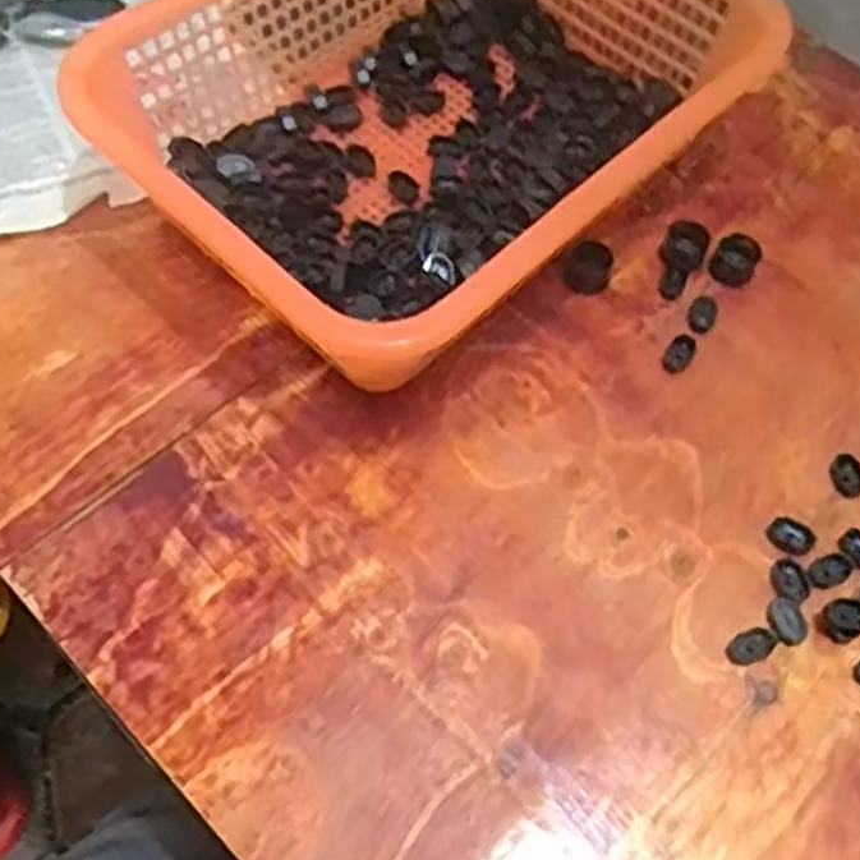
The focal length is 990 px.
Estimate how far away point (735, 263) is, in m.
0.556
